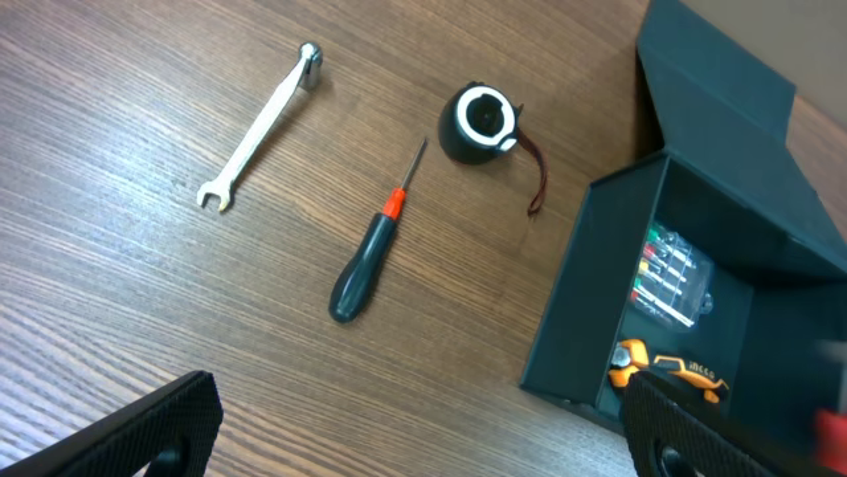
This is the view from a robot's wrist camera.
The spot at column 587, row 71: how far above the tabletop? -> 0 mm
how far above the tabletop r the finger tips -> 200 mm
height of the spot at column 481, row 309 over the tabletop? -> 0 mm
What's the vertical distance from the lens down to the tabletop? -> 296 mm
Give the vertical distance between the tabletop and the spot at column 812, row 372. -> 61 mm
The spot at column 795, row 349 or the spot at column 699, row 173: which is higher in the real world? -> the spot at column 699, row 173
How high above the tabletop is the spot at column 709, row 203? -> 63 mm
